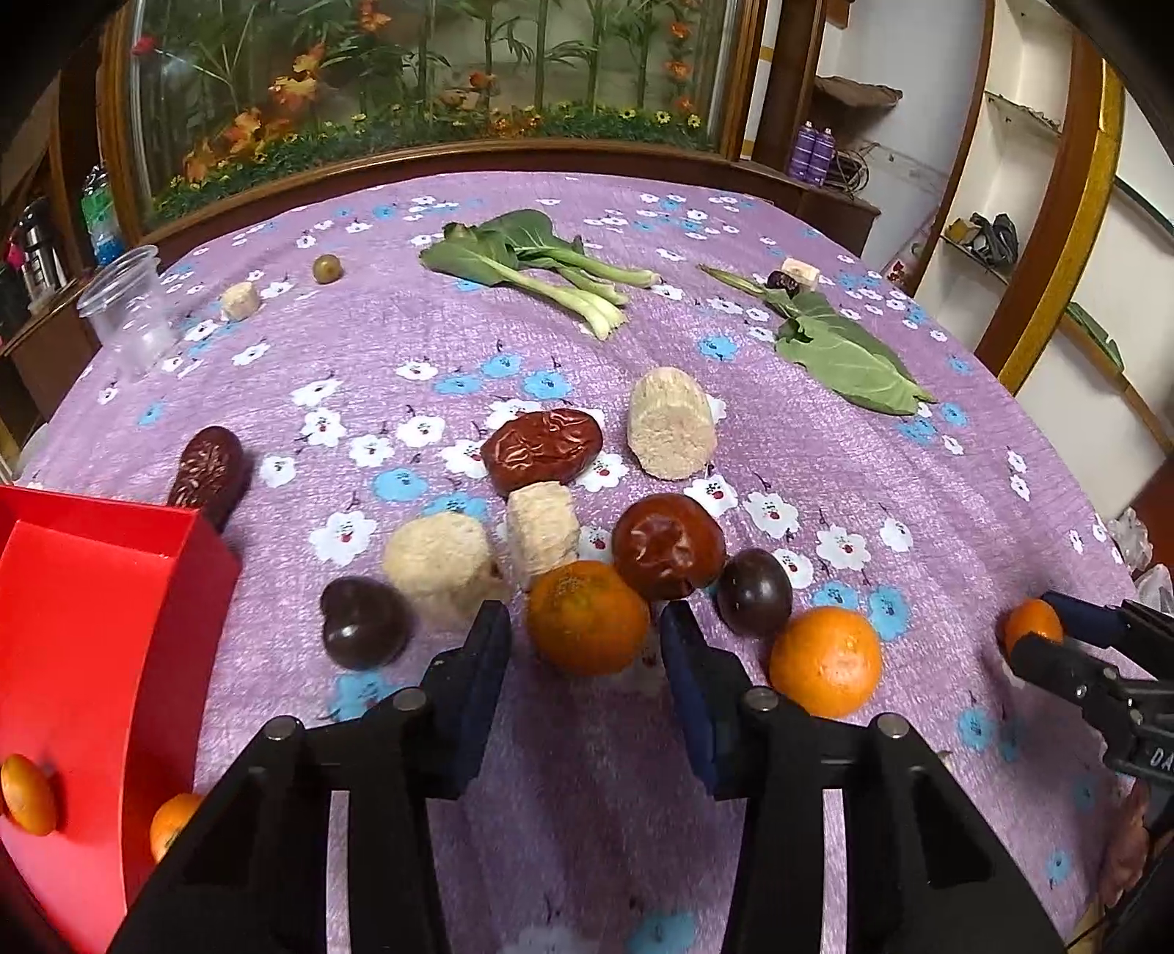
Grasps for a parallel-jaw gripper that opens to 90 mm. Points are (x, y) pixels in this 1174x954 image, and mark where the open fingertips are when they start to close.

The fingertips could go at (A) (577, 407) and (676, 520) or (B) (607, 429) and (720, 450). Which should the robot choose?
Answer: B

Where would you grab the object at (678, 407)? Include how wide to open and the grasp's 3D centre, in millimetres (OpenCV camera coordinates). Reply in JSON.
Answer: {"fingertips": [[598, 418], [733, 459]], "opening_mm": 57, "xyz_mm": [32, -23, 177]}

